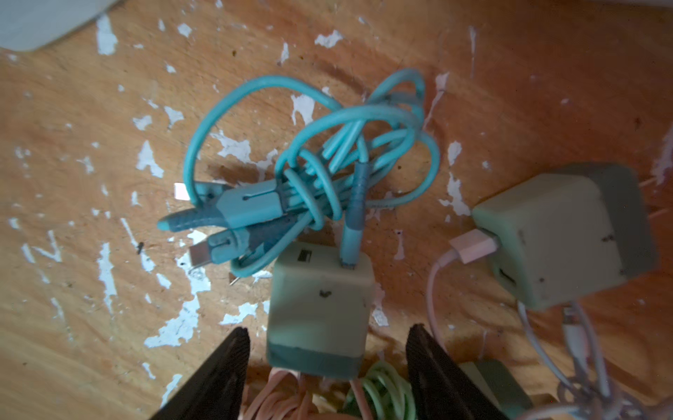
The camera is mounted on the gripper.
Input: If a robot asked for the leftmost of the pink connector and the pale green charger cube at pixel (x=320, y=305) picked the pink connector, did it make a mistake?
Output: yes
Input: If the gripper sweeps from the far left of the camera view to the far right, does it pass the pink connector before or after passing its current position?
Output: after
